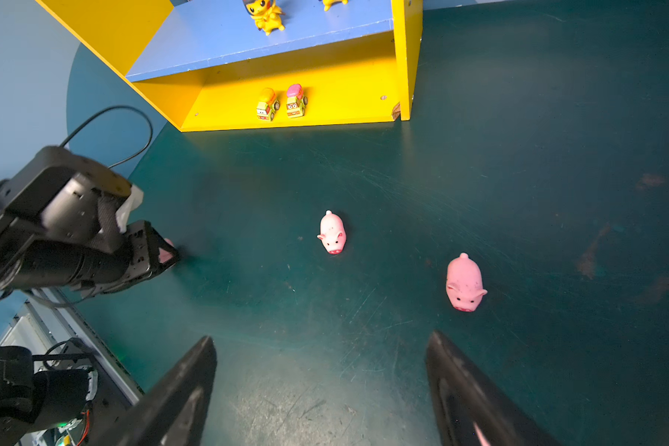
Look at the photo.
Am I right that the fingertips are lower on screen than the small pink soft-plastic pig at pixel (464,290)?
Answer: Yes.
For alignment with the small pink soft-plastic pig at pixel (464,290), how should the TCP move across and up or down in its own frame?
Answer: Right by 14.7 centimeters, down by 8.7 centimeters.
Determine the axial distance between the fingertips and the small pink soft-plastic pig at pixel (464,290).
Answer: 12.4 centimeters.
